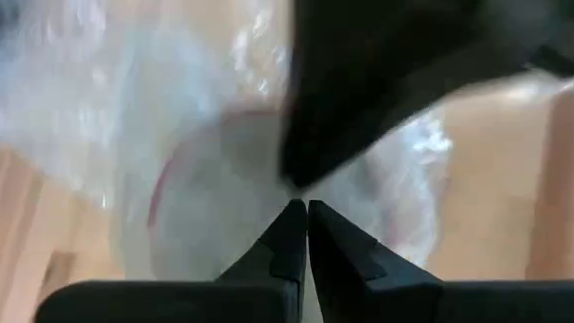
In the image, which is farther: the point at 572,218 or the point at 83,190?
the point at 572,218

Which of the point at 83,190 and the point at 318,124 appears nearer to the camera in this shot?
the point at 318,124

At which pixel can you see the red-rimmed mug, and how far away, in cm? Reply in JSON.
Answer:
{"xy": [226, 198], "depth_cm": 18.0}

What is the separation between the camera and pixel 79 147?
16.3 centimetres

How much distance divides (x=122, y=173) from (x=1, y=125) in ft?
0.197

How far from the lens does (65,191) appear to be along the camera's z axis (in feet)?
0.531

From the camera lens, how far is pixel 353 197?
194mm

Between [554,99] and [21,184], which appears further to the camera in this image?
[554,99]

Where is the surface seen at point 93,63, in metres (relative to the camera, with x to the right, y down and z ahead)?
(-0.099, -0.050, 0.164)

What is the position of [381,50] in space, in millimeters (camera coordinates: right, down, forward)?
(18, -21, 61)

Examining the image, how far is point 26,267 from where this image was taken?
15.9 cm

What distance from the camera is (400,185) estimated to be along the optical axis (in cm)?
20.2

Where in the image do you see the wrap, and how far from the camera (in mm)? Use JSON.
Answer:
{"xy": [165, 101], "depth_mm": 172}

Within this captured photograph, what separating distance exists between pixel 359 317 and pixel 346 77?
4.6 cm

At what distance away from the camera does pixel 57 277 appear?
162 mm

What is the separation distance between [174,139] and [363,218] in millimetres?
118

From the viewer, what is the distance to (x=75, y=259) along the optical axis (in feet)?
0.536

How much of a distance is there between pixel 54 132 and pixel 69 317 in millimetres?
159

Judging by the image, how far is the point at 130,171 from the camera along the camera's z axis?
0.169 meters
